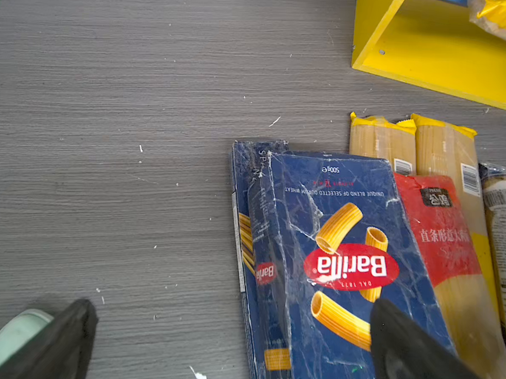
Prompt: How far is it, along the gripper's heading, from the fingertips to the narrow spaghetti box near (251, 220) in inches? A rough figure will do. Write numbers in words.
Response: six inches

Prompt: Say whether the narrow spaghetti box near (251, 220) is left of the gripper.
Response: no

